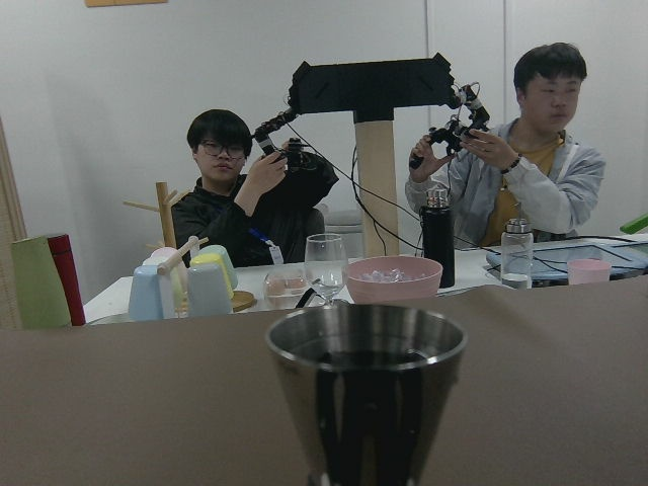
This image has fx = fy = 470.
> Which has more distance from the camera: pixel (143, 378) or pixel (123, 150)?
pixel (123, 150)
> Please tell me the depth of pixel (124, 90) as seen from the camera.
7.9 feet
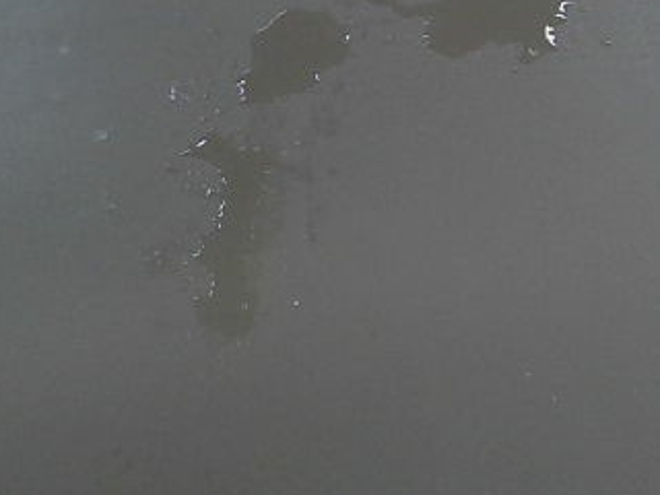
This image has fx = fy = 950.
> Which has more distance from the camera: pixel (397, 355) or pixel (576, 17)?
pixel (576, 17)
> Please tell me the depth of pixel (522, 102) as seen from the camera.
1.6 feet
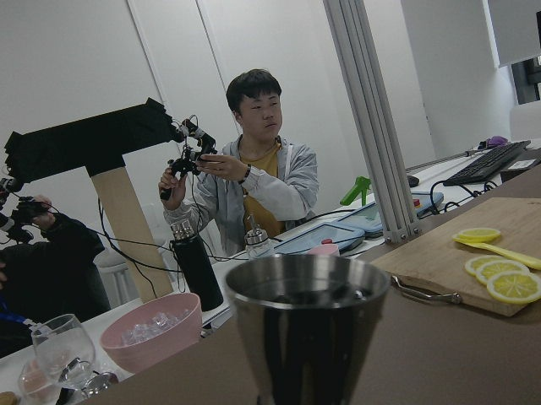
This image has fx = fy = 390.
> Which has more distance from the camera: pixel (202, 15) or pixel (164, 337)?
pixel (202, 15)
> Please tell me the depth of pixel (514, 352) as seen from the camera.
1.2 feet
